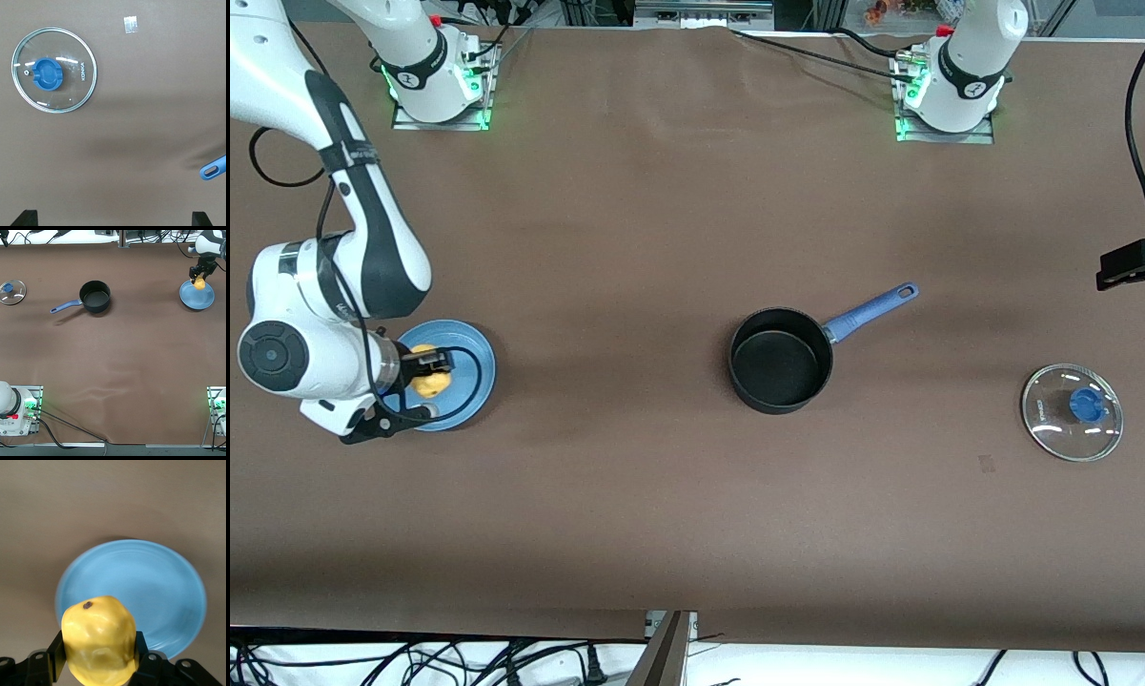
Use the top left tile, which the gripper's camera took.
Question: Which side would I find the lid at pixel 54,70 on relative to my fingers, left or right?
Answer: left

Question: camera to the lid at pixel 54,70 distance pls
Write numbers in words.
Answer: forty-eight centimetres

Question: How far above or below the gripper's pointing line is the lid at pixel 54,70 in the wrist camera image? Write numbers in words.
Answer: up: twelve centimetres

